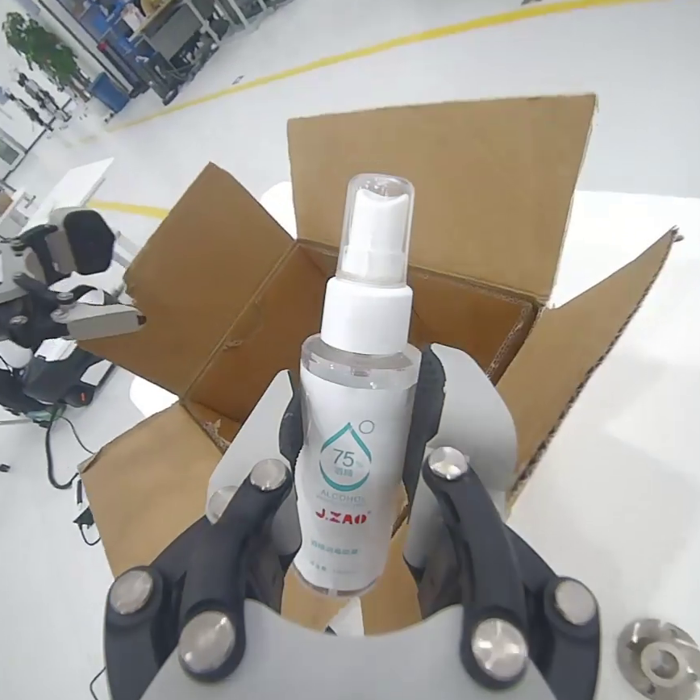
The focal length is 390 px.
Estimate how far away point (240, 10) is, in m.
3.625
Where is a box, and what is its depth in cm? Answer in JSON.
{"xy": [227, 293], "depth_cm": 43.8}
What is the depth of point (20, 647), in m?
1.595
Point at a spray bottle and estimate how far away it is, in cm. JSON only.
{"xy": [360, 367], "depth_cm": 11.0}
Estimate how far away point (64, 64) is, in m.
4.141
